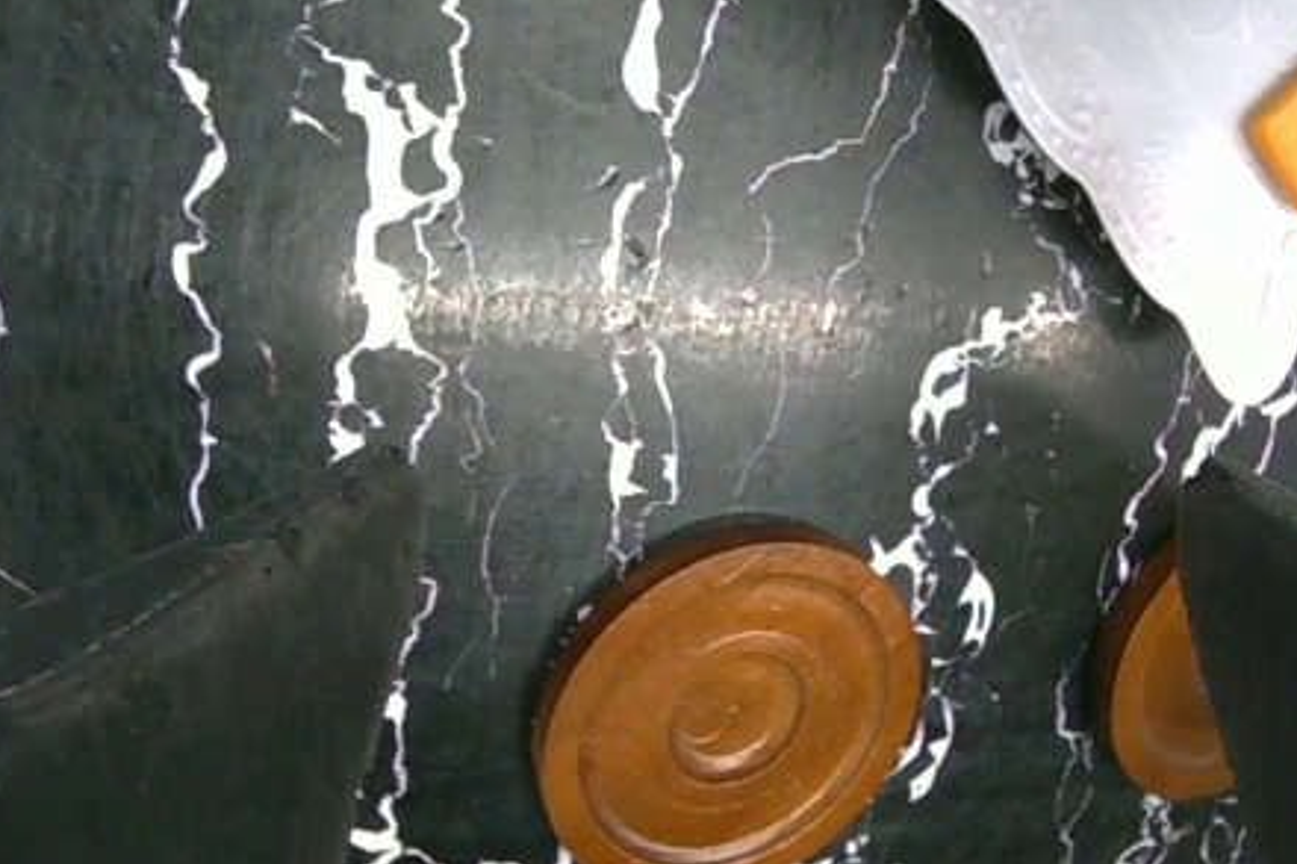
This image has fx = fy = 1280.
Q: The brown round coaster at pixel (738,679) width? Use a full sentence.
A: Width-wise, the brown round coaster at pixel (738,679) comes in at 4.2 inches.
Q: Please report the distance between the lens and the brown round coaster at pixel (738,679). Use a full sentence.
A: In this image, the depth of the brown round coaster at pixel (738,679) is roughly 13.5 inches.
